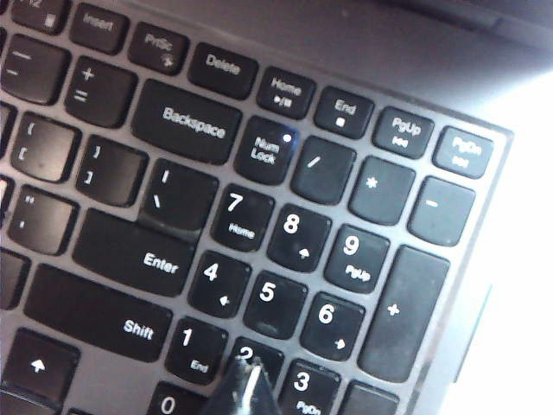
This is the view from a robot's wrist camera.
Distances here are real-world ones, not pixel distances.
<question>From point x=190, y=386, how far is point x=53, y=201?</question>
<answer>That's roughly 2.4 in.</answer>
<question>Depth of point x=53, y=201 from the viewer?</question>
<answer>4.2 in or so.</answer>
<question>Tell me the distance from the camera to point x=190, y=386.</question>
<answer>4.2 in.</answer>
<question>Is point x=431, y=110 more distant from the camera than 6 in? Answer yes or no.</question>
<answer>No</answer>
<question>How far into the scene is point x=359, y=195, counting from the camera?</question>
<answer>4.0 in, roughly.</answer>
